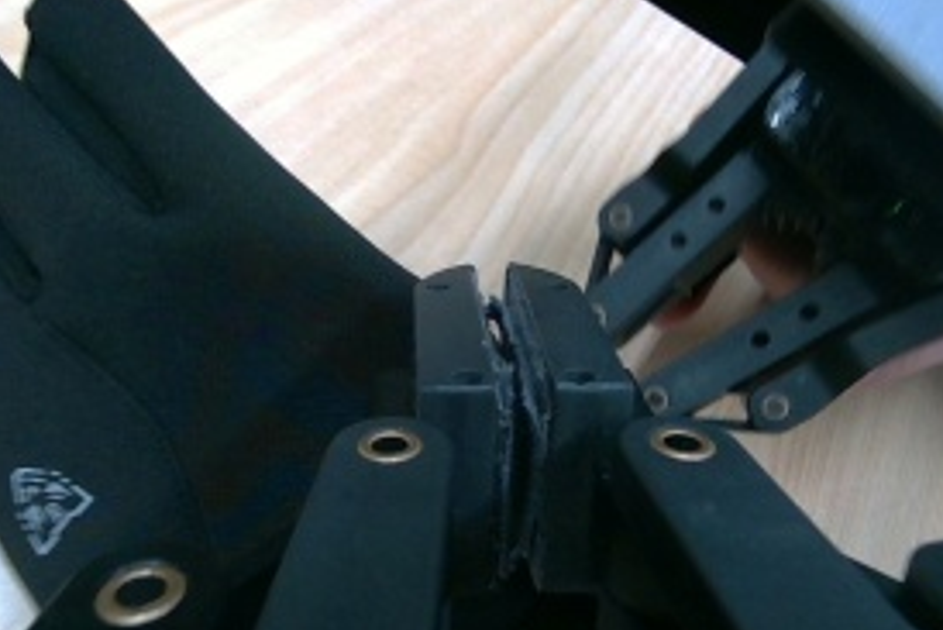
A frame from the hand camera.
**What's the actual width across the small pale triangular logo (metres)? Digits only.**
0.015

**Which of the black glove and the small pale triangular logo is at the front, depth-wise?**
small pale triangular logo

